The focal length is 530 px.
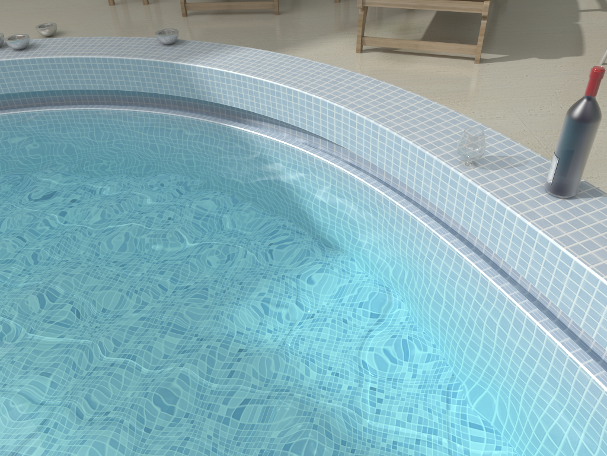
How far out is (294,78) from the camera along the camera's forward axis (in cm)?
269

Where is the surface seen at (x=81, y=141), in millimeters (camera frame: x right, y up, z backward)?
(-1253, 490, -2967)

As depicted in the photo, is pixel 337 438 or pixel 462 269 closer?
pixel 337 438

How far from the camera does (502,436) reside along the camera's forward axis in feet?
4.84

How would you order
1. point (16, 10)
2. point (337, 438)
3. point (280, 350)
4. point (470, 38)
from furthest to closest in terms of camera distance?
point (16, 10), point (470, 38), point (280, 350), point (337, 438)

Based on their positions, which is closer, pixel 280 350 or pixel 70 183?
pixel 280 350

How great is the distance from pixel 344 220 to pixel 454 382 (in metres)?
0.89

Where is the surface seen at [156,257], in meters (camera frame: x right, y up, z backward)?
(-0.60, -0.12, -2.14)

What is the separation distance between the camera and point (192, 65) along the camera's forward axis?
291cm

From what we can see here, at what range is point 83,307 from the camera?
1937 millimetres

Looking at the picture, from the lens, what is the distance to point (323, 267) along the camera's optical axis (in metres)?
2.06

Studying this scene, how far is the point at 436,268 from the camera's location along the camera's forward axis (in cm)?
203

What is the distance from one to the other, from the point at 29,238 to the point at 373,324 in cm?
153

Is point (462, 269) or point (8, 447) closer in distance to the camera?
point (8, 447)

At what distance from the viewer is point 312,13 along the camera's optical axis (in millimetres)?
3836

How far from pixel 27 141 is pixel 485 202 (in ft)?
8.28

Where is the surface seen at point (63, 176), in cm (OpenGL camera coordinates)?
(-122, 26, -267)

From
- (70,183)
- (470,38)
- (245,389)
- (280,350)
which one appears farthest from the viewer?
(470,38)

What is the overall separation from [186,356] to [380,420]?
0.66 meters

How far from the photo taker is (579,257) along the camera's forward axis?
1.55 m

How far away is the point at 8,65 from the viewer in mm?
3112

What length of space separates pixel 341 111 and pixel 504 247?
1.00 meters

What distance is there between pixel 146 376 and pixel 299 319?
537 mm
